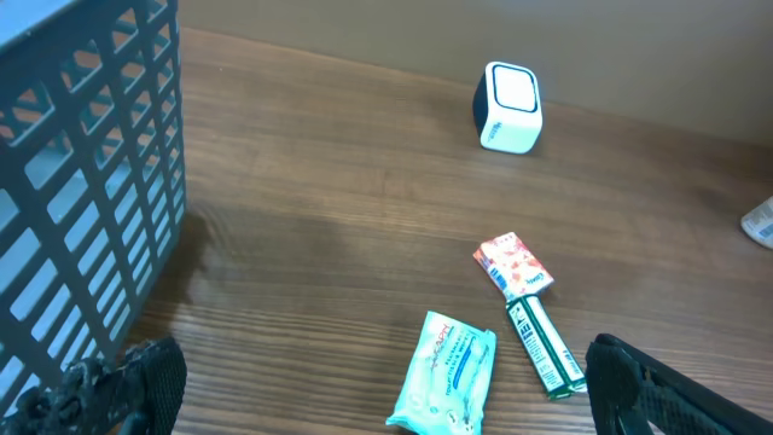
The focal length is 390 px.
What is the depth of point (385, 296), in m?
0.400
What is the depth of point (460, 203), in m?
0.515
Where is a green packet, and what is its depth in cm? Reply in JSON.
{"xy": [559, 372], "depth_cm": 35.6}
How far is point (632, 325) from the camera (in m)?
0.445
